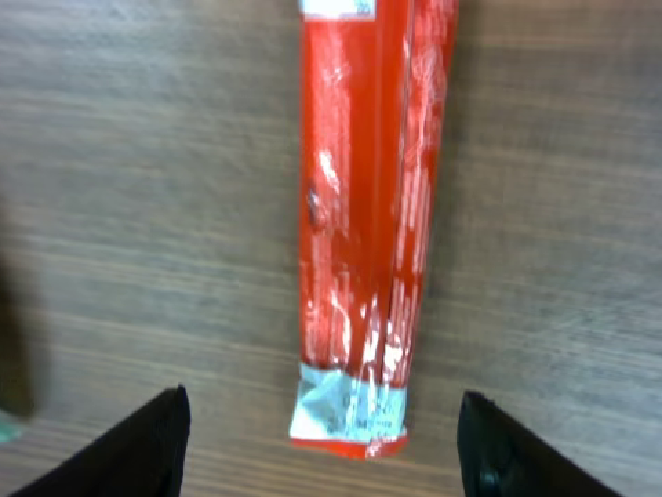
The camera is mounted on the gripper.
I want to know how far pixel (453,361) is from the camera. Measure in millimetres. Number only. 121
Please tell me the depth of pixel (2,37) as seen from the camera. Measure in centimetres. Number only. 10.3
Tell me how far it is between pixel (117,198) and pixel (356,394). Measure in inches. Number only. 3.1
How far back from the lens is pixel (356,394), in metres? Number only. 0.113
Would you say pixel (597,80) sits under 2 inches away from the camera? nope
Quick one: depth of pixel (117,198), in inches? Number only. 4.6
